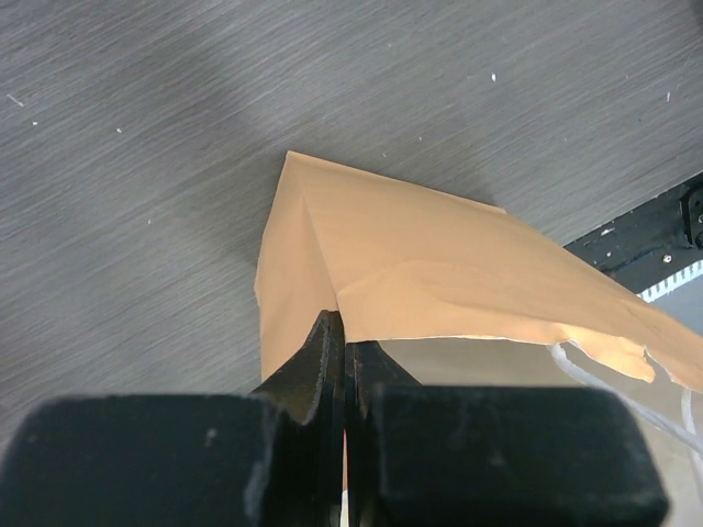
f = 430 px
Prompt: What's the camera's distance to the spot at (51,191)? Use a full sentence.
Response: The range from the camera to the spot at (51,191) is 32.8 centimetres.

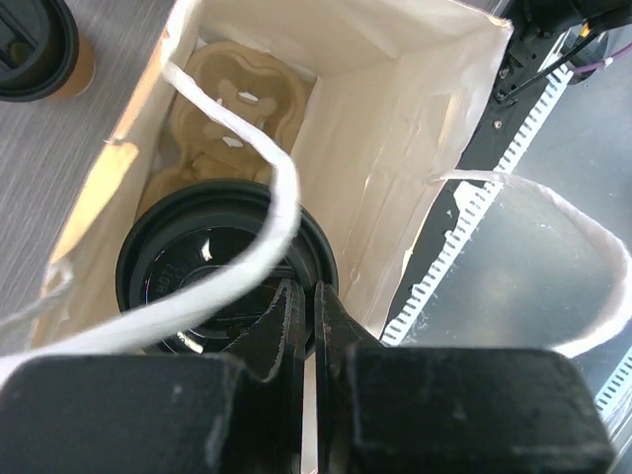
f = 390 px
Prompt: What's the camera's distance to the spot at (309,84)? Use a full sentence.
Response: The range from the camera to the spot at (309,84) is 35.1 centimetres.

